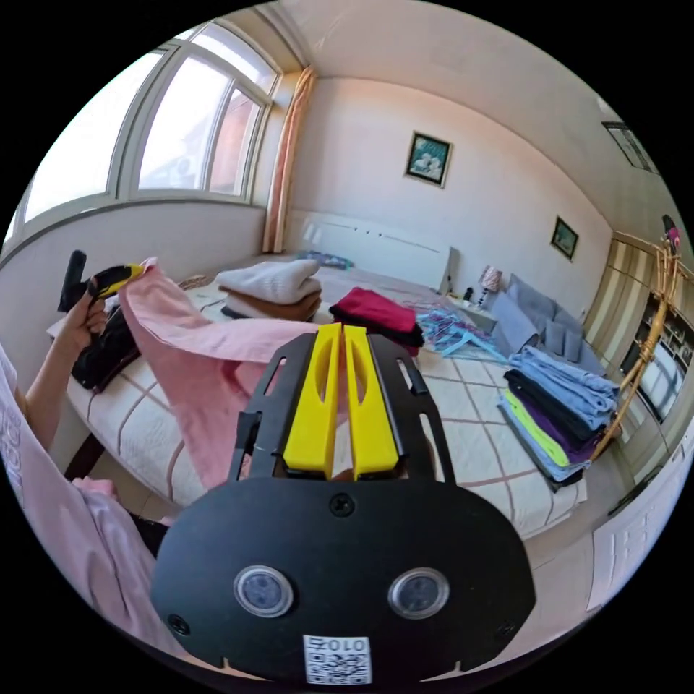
Q: Between the spot at (207, 278) and the quilted bed near (470, 434), which is at greater depth? If something is missing from the image, reply "can't see it".
A: The spot at (207, 278) is deeper.
Q: Quick sanity check: the spot at (290, 243) more than 1 m out from the camera? (yes/no)
A: yes
